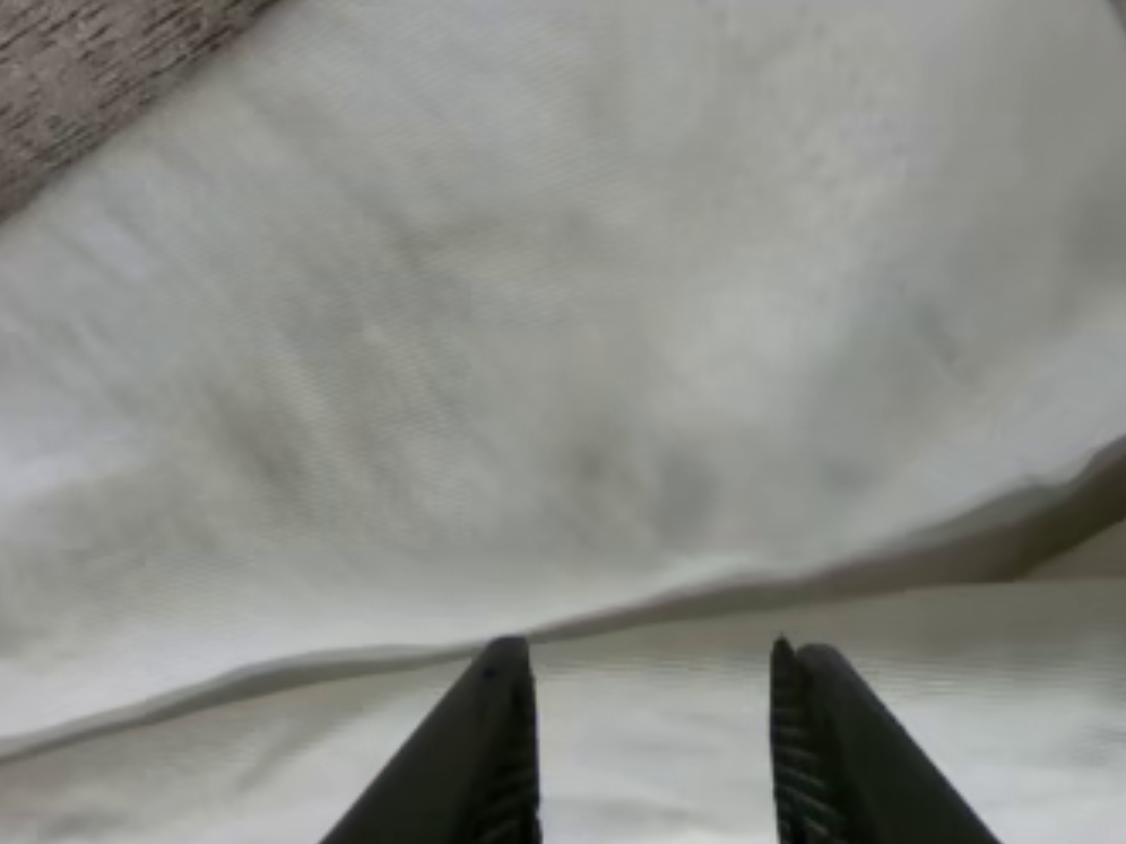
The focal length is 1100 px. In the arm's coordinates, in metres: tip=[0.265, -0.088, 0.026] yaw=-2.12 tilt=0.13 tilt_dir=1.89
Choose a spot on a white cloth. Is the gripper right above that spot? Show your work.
White cloth: at (656, 279)
Going straight down, the gripper lands at: (704, 450)
Error right in the picture ≈ -0.004 m
Error up in the picture ≈ 0.021 m
Picture right, in the arm's axes = (cos(yaw), sin(yaw)) = (cos(-2.12), sin(-2.12)) = (-0.522, -0.853)
Picture up, in the arm's axes = (-sin(yaw), cos(yaw)) = (0.853, -0.522)
Move = error right × picture right + error up × picture up = -0.004 × (-0.522, -0.853) + 0.021 × (0.853, -0.522) = (0.020, -0.008) m
Goal = tip + move = (0.265, -0.088) + (0.020, -0.008) = (0.285, -0.096) m
Length of the move = √(0.020² + (-0.008)²) = 0.022 m
Lined up (within 0.02 m)? 0.022 ≥ 0.02, so no
